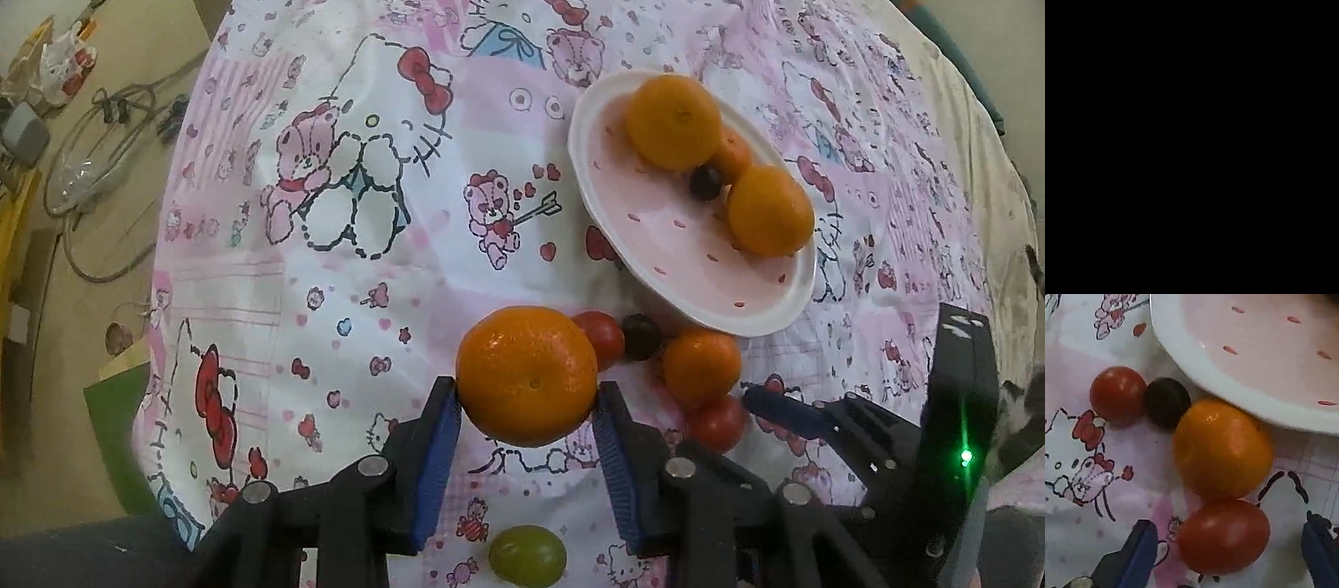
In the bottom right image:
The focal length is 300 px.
(1) Tell me how wide the tomato near (1223,537) is.
1) 1.7 cm
2) 0.8 cm
3) 3.7 cm
Solution: 3) 3.7 cm
(2) How much distance separates the camera from the tomato near (1223,537)?
1) 11.0 cm
2) 23.7 cm
Solution: 1) 11.0 cm
